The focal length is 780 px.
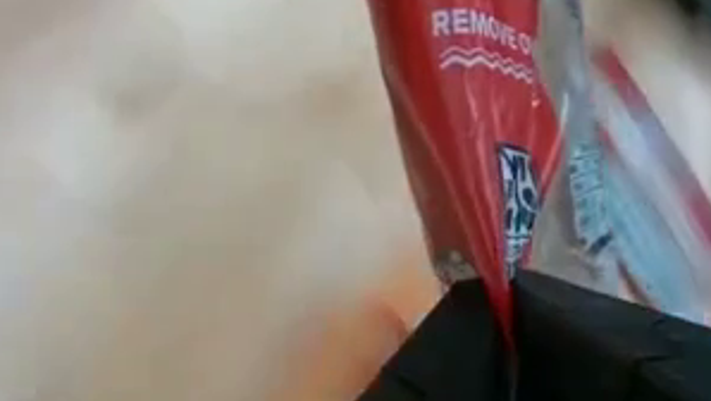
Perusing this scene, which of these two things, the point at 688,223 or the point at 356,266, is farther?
the point at 688,223

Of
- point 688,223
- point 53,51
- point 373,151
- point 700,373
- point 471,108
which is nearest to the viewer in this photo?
point 700,373

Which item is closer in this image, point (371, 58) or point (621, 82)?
point (371, 58)

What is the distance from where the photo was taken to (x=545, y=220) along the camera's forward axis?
11.6 cm

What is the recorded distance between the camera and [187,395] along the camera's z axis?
29.7 cm

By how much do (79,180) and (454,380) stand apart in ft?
0.84

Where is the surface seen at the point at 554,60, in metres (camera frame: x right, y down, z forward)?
(0.033, -0.023, 0.126)

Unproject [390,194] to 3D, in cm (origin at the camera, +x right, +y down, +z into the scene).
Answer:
(1.8, -0.3, 38.5)

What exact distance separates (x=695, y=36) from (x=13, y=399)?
55.2 centimetres

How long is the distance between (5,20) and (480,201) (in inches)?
10.20

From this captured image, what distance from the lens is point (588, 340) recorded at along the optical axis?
0.248ft

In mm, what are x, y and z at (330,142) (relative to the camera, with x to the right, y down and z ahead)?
(-11, -28, 375)

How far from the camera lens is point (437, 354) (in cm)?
7.7

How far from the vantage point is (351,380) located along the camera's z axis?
0.34 m

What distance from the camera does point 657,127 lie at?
0.53m

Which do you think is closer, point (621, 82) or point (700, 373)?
point (700, 373)

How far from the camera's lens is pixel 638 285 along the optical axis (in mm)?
455

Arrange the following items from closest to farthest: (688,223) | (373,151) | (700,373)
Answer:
(700,373) < (373,151) < (688,223)

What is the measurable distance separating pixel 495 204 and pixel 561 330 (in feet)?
0.09

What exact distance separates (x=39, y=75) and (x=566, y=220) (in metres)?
0.24

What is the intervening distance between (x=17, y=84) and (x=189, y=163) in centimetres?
7.0

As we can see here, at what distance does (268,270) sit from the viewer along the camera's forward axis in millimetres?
333

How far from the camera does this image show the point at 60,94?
0.31 m
